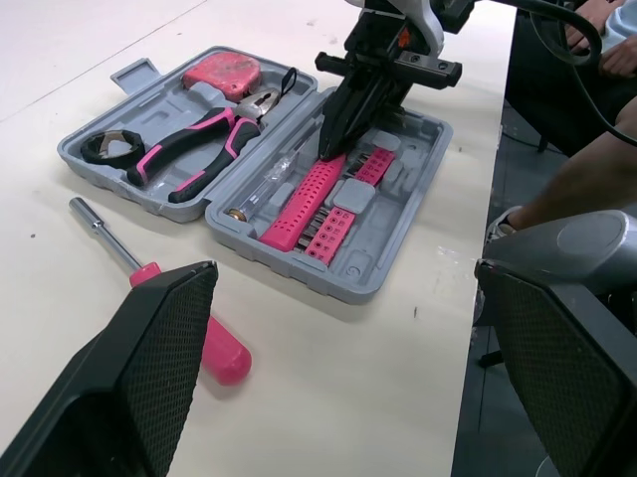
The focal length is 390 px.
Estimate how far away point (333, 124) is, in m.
0.274
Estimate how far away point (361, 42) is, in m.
0.262
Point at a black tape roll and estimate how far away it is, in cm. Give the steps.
Location: (94, 149)
Edge pixels: (81, 150), (144, 150)
Span in pixels = 144 - 81 = 63 px
Real span ≈ 4.3 cm
Depth = focal length × real span / span in pixels = 390 × 4.3 / 63 = 26.6 cm
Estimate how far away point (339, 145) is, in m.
0.274
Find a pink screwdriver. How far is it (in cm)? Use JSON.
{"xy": [226, 358], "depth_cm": 18.4}
